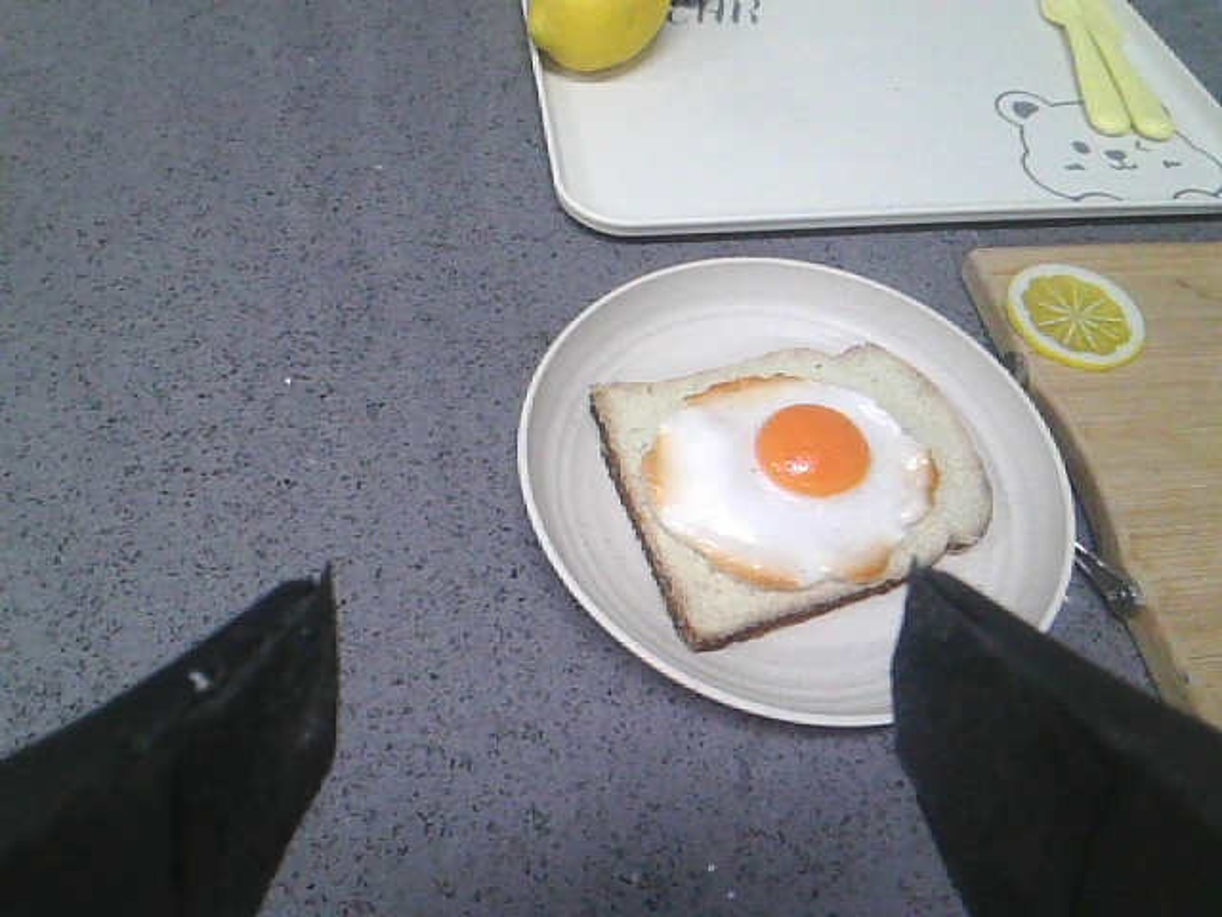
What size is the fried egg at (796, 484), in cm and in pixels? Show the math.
True size ≈ 8.9 cm
Edge pixels: (685, 403), (890, 553)
Size in pixels = √((890 - 685)² + (553 - 403)²) = 254 px
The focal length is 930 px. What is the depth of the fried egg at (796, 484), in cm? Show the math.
Distance from the camera = focal length · true size / size in pixels = 930 · 8.9 / 254 = 32.6 cm
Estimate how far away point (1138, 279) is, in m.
0.425
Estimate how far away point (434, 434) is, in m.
0.360
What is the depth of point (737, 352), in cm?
39.1
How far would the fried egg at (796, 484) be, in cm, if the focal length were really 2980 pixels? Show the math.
Distance from the camera = focal length · true size / size in pixels = 2980 · 8.9 / 254 = 104.4 cm
